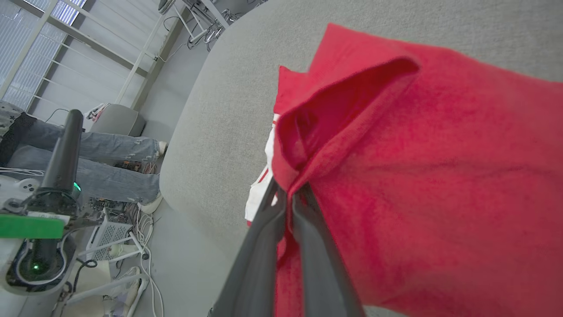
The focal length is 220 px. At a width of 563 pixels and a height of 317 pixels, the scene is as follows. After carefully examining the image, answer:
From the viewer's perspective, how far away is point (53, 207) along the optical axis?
201mm

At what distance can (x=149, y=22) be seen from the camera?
266.7 centimetres

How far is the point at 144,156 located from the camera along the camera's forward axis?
5.600 ft

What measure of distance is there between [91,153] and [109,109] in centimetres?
100.0

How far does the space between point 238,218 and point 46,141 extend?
59.56 inches

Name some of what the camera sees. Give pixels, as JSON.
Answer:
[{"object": "red cloth", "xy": [422, 185]}]

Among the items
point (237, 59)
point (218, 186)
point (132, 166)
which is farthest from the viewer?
point (132, 166)

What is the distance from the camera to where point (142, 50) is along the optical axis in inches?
106.39

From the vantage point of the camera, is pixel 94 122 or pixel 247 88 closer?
pixel 247 88

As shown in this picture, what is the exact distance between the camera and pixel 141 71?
9.152 ft

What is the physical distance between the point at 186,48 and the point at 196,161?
2.602m

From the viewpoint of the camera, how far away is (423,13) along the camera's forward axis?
197mm

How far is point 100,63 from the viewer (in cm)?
245.3

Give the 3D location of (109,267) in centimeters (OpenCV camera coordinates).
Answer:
(-97.2, 62.4, 119.3)

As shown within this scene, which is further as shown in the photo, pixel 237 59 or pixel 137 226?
pixel 137 226

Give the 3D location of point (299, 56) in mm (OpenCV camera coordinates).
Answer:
(27, -139, 295)

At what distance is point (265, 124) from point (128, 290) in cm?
132.1

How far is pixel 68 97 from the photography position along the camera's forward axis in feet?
7.666
